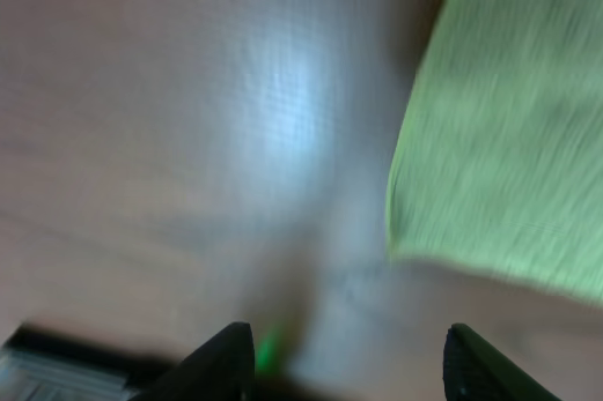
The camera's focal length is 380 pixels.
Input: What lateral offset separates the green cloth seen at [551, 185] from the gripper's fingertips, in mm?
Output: right by 91
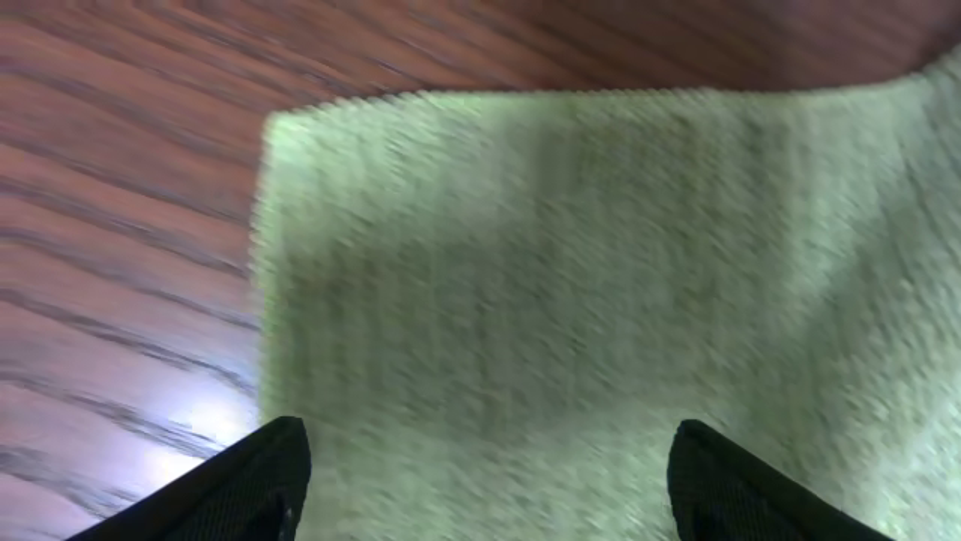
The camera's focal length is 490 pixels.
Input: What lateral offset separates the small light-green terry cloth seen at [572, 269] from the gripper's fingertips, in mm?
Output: right by 21
